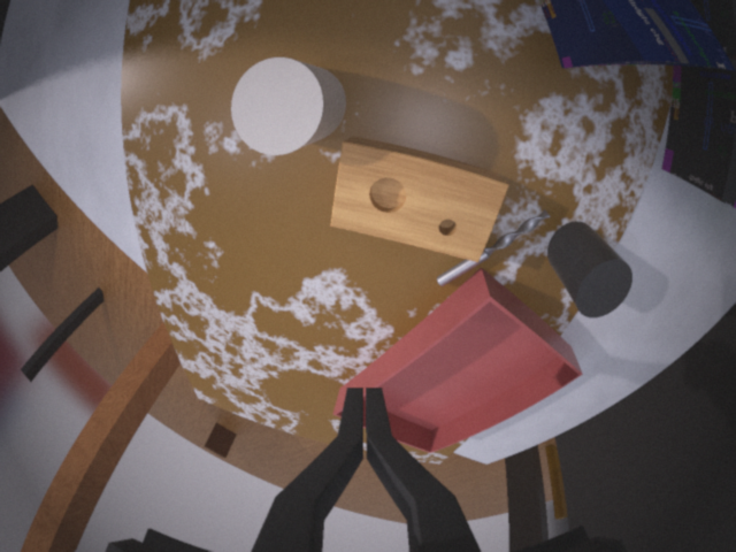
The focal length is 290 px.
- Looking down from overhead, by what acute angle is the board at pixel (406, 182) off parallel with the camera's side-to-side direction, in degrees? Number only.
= 10
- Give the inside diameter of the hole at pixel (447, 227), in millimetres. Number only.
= 7
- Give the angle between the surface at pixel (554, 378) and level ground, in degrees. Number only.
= 90
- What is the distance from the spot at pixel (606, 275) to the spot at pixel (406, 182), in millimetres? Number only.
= 86
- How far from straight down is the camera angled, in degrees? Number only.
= 35
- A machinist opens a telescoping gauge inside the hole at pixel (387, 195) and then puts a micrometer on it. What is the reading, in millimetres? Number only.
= 14
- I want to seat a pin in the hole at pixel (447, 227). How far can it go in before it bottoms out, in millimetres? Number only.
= 8
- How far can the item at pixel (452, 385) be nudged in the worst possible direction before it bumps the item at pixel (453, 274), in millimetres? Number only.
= 4
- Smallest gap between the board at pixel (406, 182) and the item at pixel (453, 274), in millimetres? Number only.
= 5
